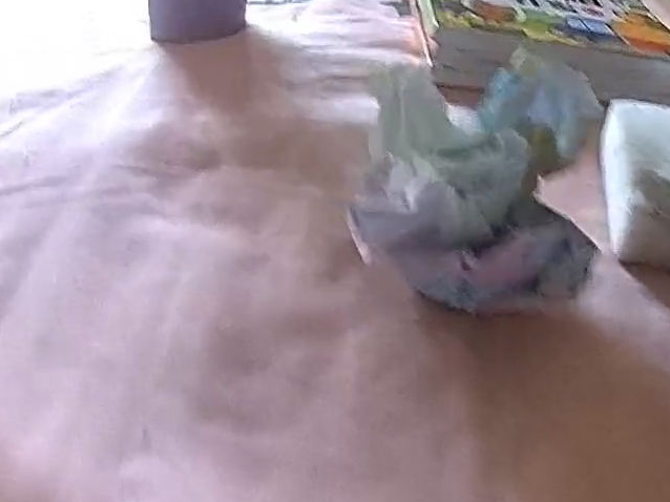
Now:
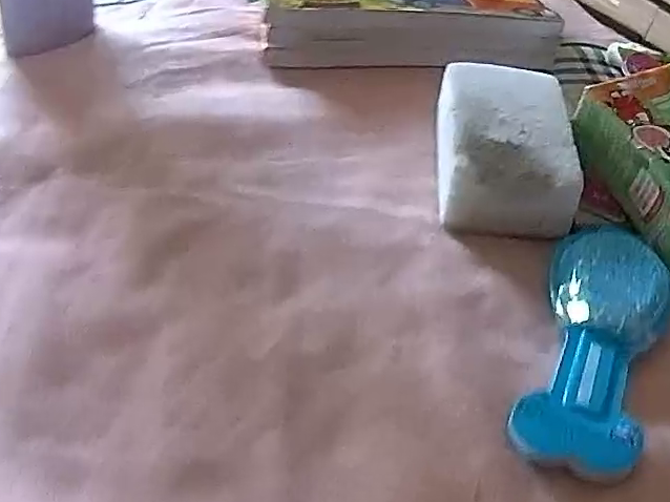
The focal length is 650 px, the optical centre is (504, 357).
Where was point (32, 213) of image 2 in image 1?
[199, 199]
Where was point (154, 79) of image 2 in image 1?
[320, 82]
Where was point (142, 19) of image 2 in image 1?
[294, 21]
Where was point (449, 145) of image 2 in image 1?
[620, 180]
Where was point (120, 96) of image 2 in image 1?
[284, 94]
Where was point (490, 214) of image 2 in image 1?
[662, 250]
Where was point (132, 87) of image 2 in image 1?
[297, 87]
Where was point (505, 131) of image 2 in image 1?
out of view
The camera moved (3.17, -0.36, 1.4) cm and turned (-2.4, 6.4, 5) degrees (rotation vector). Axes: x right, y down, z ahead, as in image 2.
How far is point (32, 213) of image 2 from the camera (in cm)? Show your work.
Match in image 1: (199, 199)
Lens distortion: too large to triangulate
Estimated depth: about 19.0 cm
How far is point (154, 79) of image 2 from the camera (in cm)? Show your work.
Match in image 1: (320, 82)
Lens distortion: too large to triangulate
Estimated depth: about 25.8 cm
